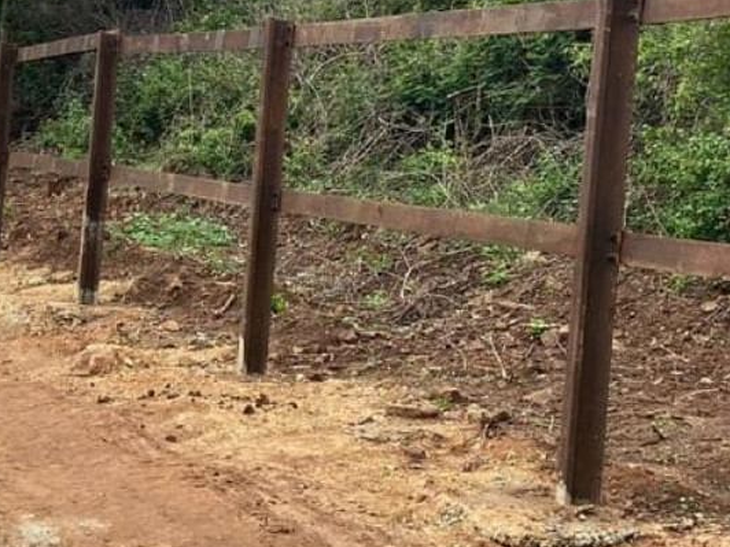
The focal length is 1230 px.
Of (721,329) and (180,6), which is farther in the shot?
(180,6)

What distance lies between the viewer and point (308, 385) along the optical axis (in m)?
6.06

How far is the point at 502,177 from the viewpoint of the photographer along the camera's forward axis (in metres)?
9.10

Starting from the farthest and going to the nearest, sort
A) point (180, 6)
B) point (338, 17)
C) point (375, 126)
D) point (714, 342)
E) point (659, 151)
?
point (180, 6) → point (338, 17) → point (375, 126) → point (659, 151) → point (714, 342)

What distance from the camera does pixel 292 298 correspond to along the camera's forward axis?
8.15 m

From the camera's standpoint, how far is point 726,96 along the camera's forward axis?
7.88 metres

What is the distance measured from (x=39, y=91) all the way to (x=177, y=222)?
9.19 meters

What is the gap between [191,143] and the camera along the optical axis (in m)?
13.3

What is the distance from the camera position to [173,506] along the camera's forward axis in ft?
13.5

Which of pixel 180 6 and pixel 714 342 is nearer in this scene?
pixel 714 342

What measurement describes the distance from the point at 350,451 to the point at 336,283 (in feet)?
12.7

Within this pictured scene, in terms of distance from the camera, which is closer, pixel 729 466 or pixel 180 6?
pixel 729 466

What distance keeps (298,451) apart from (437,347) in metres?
2.20

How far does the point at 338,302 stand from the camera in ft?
26.8

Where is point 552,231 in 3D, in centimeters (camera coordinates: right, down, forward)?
(64, -15, 426)

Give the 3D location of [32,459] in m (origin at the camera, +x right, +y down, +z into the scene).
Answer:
(-1.26, 0.71, 4.66)

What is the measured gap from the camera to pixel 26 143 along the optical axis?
18.6m

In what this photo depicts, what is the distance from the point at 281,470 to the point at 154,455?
0.52 meters

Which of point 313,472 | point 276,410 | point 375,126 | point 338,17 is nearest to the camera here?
point 313,472

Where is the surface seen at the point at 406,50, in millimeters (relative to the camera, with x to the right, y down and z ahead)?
(379, -2042, 11186)

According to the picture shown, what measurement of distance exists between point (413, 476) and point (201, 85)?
1042cm

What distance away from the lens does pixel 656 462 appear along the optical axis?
4744mm

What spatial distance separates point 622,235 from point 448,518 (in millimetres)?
1081
